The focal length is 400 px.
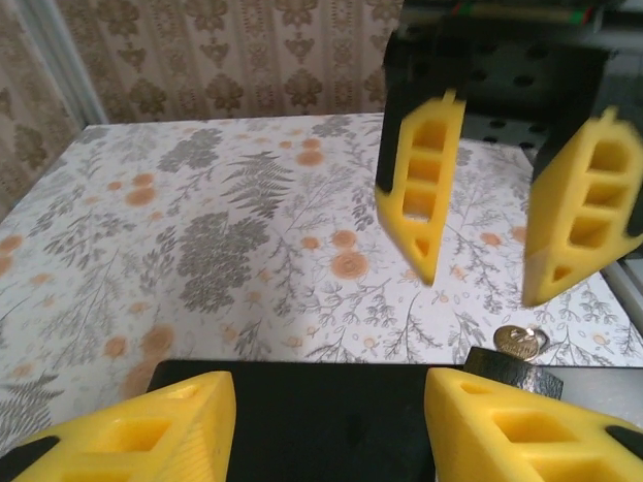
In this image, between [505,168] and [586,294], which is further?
[505,168]

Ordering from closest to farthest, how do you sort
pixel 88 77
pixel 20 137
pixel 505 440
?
pixel 505 440 < pixel 20 137 < pixel 88 77

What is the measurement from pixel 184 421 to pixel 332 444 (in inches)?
3.17

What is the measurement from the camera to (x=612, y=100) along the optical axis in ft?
0.393

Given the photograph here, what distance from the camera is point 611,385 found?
144 millimetres

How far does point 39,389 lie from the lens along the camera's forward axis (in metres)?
0.345

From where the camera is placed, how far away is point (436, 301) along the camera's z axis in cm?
39.0

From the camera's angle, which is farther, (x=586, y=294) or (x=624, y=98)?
(x=586, y=294)

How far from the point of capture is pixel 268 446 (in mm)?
135

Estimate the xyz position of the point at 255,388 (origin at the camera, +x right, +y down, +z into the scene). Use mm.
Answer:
(-25, 55, 151)

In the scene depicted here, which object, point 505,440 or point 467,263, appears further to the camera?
point 467,263

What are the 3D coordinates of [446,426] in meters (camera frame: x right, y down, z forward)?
(0.025, 0.037, 0.079)

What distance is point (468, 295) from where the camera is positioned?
393 millimetres

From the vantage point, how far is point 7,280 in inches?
17.42

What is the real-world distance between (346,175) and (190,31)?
14.35 inches

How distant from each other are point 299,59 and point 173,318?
488mm

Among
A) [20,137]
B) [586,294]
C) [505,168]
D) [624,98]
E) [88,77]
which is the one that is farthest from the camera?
[88,77]

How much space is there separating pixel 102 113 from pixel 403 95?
76.5 centimetres

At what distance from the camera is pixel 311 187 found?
1.756 feet

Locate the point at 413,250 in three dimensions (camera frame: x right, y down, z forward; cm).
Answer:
(3.2, 0.3, 14.0)

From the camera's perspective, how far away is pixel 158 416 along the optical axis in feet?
0.232

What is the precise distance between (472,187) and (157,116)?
0.578m

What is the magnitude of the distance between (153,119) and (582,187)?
30.63 inches
